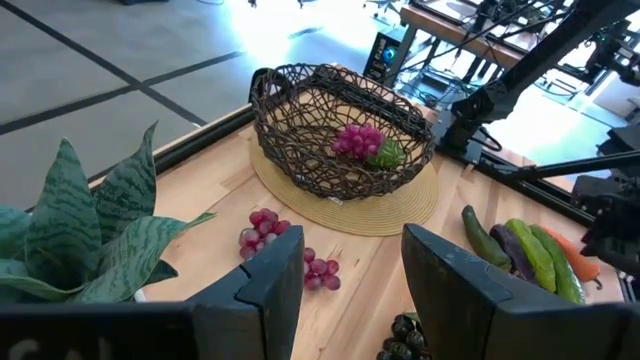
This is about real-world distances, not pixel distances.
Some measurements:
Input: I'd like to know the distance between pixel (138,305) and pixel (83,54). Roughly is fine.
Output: They're about 2714 millimetres apart.
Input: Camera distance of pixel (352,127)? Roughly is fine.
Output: Its depth is about 587 millimetres.
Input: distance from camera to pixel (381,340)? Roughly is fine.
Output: 379 millimetres or so.
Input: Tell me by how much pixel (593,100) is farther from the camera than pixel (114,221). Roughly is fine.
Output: Estimated 3489 millimetres.
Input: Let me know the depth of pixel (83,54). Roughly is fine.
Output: Close to 2095 millimetres.
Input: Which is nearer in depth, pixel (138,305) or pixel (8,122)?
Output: Pixel (138,305) is closer.
